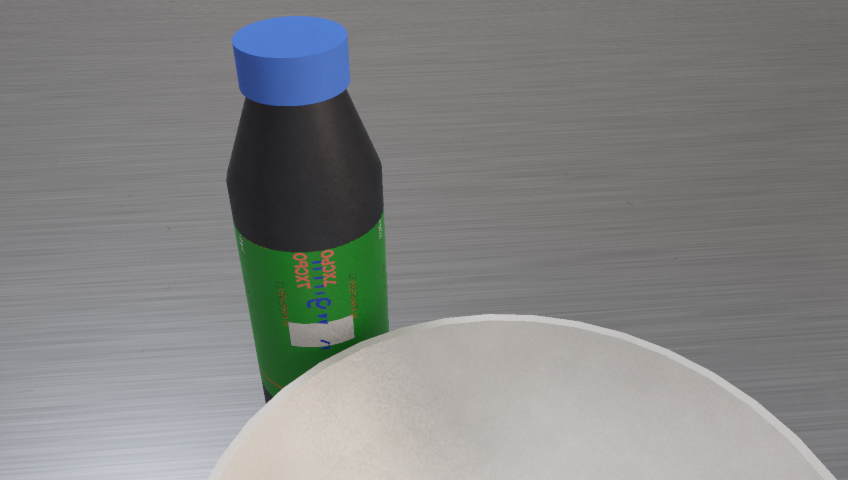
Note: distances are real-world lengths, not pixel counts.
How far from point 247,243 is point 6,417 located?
124 millimetres

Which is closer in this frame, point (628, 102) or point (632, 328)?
point (632, 328)

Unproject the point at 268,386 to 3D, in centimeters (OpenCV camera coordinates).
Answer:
(-5.2, 4.9, 26.0)

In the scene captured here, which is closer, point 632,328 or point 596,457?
point 596,457

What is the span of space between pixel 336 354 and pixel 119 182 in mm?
223

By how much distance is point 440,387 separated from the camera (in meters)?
0.246

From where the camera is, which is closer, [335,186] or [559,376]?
[335,186]

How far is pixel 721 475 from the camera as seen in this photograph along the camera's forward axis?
0.219 meters

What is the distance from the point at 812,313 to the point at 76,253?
1.041 ft

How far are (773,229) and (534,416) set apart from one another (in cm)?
18.5

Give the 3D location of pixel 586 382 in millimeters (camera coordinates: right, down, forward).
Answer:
(51, 44, 243)

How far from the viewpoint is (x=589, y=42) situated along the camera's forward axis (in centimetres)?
55.5

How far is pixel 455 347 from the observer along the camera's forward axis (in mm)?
246

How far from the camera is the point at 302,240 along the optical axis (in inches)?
8.47

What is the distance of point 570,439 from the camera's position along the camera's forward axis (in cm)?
24.3

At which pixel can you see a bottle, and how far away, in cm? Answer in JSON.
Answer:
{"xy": [305, 199], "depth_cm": 20.9}

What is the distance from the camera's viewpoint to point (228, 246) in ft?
1.167

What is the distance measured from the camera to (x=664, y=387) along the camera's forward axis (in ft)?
0.764
